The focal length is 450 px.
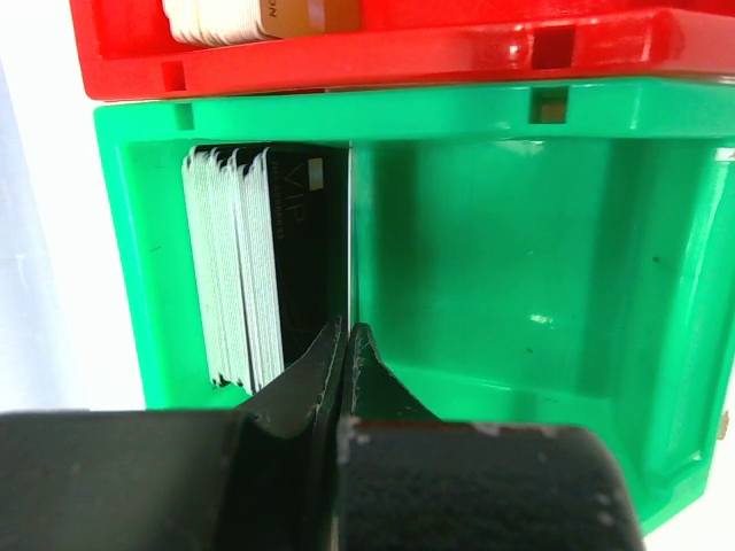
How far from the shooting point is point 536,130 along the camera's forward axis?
8.7 cm

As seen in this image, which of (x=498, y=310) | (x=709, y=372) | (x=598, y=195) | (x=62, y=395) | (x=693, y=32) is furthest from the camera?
(x=62, y=395)

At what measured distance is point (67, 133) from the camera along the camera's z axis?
0.813 feet

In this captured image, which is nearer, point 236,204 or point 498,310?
point 236,204

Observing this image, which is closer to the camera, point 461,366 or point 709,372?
point 709,372

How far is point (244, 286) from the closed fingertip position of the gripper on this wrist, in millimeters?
40

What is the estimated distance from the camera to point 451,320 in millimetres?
189

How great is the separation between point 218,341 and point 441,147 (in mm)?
110

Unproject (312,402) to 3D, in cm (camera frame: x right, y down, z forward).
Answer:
(-1.0, 2.2, 8.2)

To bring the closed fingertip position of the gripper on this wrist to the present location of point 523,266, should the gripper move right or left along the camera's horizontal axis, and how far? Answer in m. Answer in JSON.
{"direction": "right", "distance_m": 0.065}

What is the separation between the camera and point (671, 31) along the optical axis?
76mm

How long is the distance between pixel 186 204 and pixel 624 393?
162 millimetres

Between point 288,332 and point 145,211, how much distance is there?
0.06 metres

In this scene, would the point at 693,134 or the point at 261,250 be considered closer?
the point at 693,134

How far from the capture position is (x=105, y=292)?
0.904 feet

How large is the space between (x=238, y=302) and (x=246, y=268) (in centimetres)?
1.4

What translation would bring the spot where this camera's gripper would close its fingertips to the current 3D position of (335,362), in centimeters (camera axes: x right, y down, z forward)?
(-0.2, 0.2, -4.3)

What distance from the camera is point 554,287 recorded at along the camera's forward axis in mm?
170

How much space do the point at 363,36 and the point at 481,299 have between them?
0.380ft

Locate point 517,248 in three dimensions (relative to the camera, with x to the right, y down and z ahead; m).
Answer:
(0.057, -0.012, 0.170)

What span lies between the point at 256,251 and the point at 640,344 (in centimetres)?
12.4

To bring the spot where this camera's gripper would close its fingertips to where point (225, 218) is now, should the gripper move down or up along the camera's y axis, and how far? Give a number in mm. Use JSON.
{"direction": "up", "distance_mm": 37}

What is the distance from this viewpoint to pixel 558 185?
0.518ft

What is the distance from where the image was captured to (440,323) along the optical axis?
0.628ft

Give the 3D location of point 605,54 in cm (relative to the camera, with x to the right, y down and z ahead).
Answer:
(4.2, -4.0, 7.8)

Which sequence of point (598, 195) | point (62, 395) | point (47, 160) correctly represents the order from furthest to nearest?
point (62, 395) → point (47, 160) → point (598, 195)

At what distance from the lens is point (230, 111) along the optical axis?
4.41 inches
